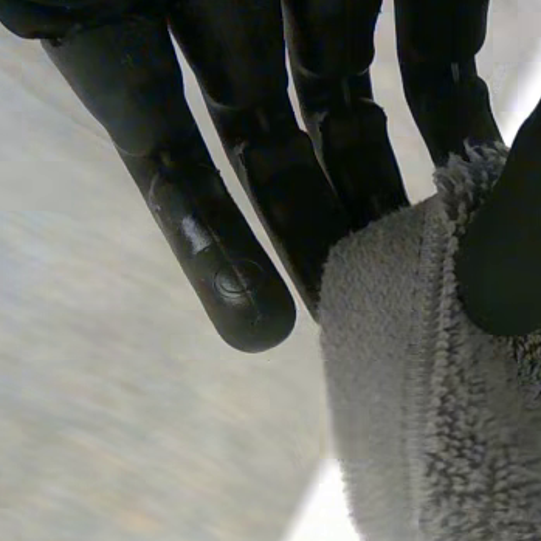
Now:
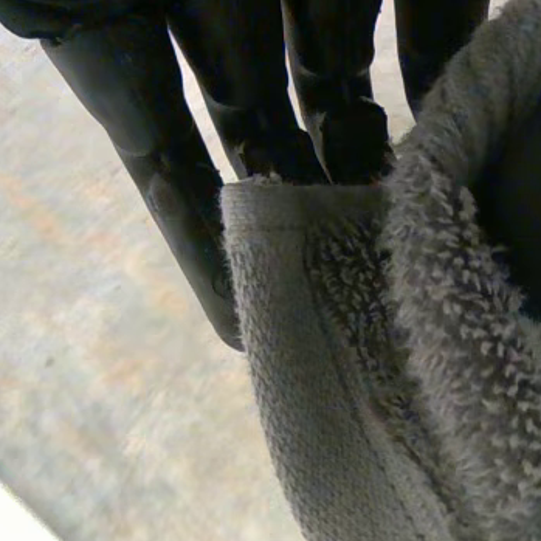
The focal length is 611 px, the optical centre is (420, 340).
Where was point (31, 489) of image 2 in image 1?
out of view
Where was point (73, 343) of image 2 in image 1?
out of view
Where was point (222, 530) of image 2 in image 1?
out of view
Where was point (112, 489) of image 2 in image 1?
out of view
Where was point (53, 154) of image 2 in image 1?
out of view
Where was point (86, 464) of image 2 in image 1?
out of view
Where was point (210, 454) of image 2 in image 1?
out of view
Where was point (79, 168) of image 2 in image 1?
out of view
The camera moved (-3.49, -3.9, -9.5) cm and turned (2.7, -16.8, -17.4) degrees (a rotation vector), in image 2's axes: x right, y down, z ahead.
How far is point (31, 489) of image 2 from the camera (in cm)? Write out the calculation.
In image 1: out of view, so can't triangulate
Depth by eye ≈ 67.1 cm
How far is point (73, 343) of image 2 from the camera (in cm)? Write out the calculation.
In image 1: out of view, so can't triangulate
Depth by eye ≈ 67.6 cm
